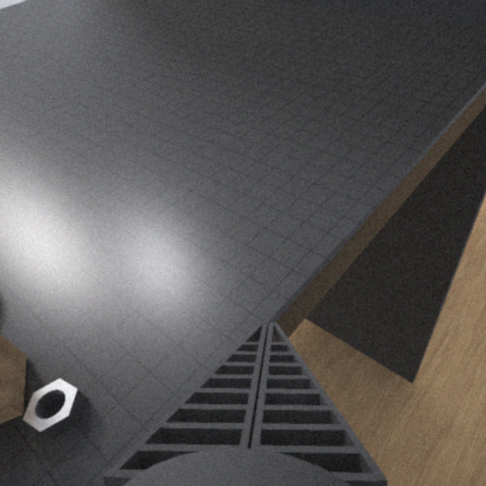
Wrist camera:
Sideways move to line up with the surface at (362, 75), please.
Answer: For the surface at (362, 75): 7.7 cm right.
Fingertips: closer than 24 cm to the nut?
Answer: Yep.
From the end effector's own viewpoint, up or down to point at the surface at (362, 75)?
Answer: Up, toward the surface at (362, 75).
To aim at the surface at (338, 248), where should the TCP go, across and up or down?
Answer: 3.7 cm right and 2.0 cm up, roughly.
Move the jaws to point at the surface at (113, 139): how far each way?
Answer: Approximately 14.1 cm left and 7.4 cm up.
What is the depth gap between the gripper fingertips and the surface at (113, 139), along the approach direction only?
Answer: The surface at (113, 139) is 18.3 cm ahead.
